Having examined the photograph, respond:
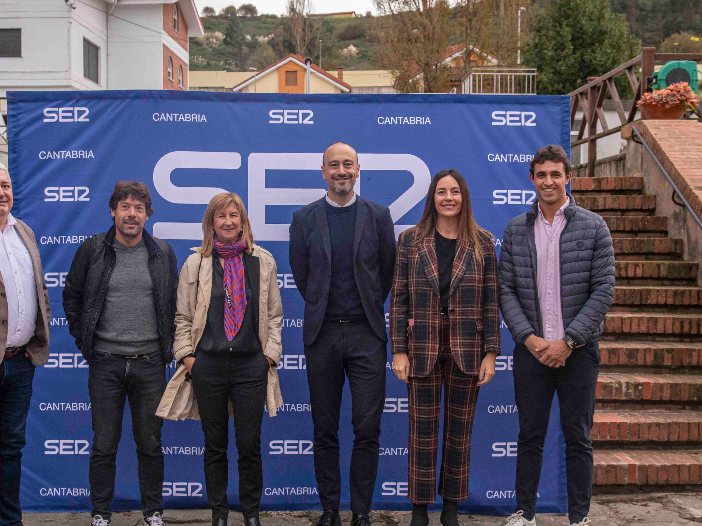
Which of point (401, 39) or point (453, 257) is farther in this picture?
point (401, 39)

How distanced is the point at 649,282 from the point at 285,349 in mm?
3315

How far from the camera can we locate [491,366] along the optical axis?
377 cm

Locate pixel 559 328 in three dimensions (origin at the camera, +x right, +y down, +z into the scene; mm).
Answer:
(1048, 328, 3757)

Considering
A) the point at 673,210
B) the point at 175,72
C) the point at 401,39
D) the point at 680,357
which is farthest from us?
the point at 175,72

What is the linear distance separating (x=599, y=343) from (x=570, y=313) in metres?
1.75

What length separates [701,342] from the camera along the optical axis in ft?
18.4

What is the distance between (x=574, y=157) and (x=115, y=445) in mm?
12013

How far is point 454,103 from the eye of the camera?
452cm

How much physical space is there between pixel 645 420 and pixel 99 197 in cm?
375

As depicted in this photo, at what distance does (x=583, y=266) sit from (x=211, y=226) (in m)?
1.89

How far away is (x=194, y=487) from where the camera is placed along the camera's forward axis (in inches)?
170

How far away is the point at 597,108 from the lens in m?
9.68

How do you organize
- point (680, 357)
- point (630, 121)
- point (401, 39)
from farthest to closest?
point (401, 39) > point (630, 121) > point (680, 357)

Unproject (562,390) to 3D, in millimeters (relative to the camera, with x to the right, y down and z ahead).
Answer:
(1074, 651, 3792)

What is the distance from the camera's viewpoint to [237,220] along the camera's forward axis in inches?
149

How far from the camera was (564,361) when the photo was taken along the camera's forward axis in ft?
12.2

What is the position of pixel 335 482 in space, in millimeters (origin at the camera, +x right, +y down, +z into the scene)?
(-84, 1166, 3909)

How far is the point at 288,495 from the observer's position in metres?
4.33

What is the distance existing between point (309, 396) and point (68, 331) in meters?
1.48

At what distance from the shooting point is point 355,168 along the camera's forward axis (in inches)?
153

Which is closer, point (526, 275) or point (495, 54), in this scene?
point (526, 275)

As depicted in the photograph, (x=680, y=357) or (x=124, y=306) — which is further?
(x=680, y=357)
